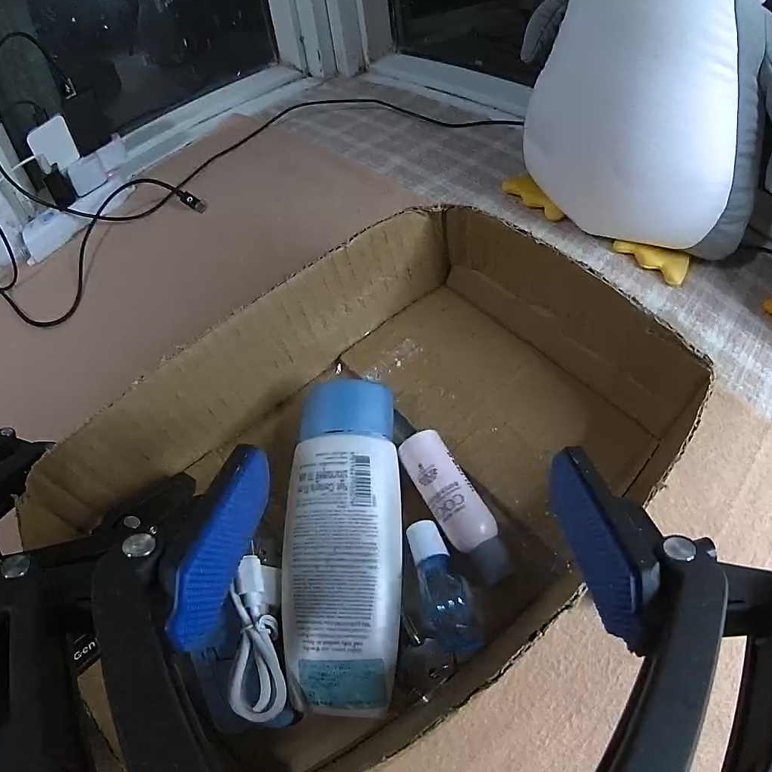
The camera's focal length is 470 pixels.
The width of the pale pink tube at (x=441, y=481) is 19 mm.
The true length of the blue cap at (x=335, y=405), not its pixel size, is 40 mm.
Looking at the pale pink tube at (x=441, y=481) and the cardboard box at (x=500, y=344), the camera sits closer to the pale pink tube.
